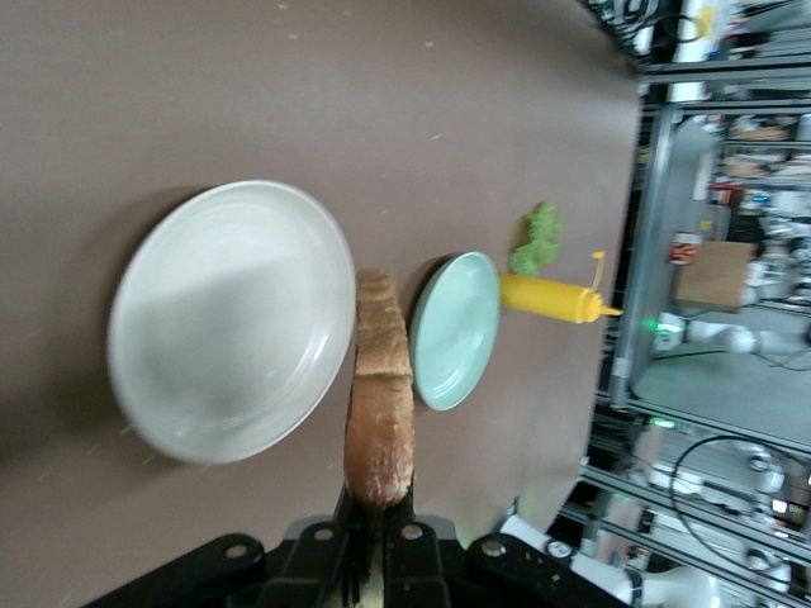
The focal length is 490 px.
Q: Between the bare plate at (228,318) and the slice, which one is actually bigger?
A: The bare plate
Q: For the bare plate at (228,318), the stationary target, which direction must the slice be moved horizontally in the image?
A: Left
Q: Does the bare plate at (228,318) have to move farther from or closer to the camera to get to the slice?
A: Closer
